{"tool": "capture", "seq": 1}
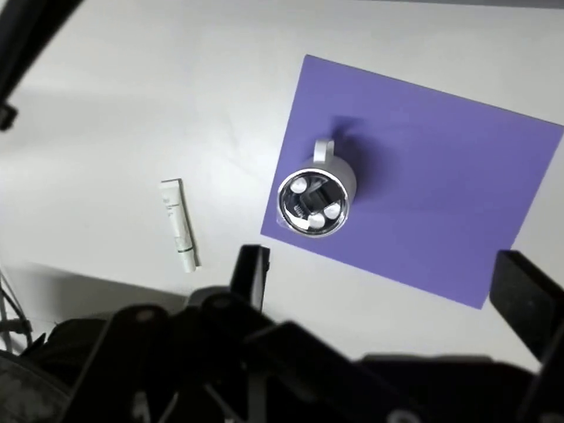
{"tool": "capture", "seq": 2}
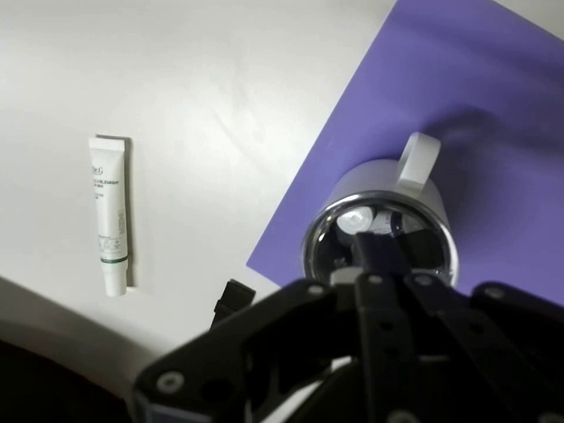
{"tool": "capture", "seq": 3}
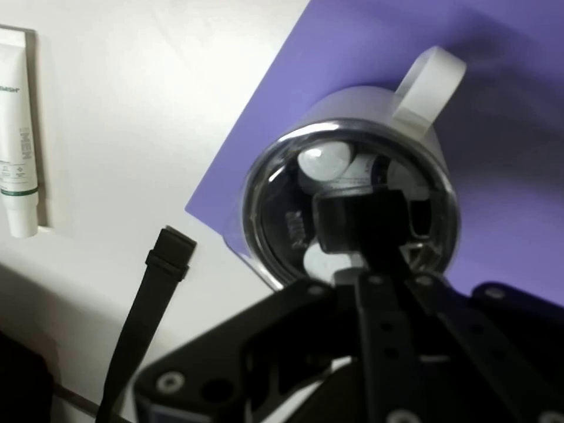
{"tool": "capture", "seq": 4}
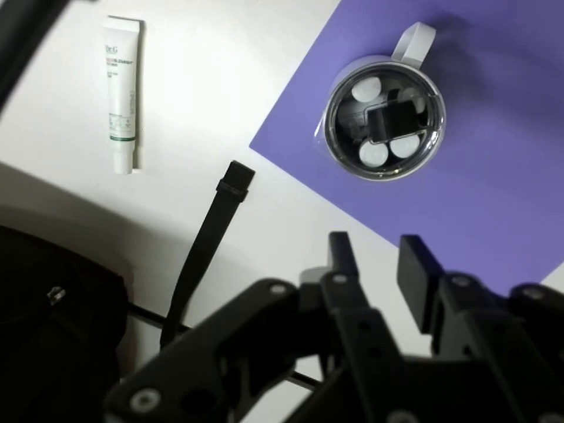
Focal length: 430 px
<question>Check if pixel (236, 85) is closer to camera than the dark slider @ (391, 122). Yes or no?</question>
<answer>no</answer>
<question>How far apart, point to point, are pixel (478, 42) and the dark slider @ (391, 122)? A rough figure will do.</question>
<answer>133 mm</answer>
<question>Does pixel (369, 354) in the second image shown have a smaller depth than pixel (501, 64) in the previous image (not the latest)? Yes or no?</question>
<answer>yes</answer>
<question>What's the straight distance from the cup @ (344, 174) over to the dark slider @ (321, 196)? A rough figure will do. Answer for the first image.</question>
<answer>44 mm</answer>
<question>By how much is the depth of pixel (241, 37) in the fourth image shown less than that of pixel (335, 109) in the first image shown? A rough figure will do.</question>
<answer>171 mm</answer>
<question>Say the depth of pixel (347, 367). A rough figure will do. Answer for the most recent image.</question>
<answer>87 mm</answer>
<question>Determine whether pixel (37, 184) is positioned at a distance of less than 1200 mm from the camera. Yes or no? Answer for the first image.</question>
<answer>yes</answer>
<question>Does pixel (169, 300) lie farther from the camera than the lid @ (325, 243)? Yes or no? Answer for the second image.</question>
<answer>yes</answer>
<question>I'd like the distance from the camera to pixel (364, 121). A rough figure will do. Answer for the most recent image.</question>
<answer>314 mm</answer>
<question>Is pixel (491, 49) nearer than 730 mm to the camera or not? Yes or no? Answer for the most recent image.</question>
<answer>yes</answer>
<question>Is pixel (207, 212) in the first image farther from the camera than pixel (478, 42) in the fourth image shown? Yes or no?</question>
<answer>yes</answer>
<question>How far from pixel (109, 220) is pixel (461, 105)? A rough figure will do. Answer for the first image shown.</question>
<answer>549 mm</answer>
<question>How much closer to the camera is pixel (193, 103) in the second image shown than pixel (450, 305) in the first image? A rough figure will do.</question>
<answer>257 mm</answer>
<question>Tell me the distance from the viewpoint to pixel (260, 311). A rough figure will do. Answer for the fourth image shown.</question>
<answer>110 mm</answer>
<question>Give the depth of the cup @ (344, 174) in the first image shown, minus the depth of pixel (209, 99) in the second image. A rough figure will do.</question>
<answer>179 mm</answer>
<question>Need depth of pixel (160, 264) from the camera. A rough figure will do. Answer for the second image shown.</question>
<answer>401 mm</answer>
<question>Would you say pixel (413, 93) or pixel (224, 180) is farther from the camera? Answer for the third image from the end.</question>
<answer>pixel (224, 180)</answer>
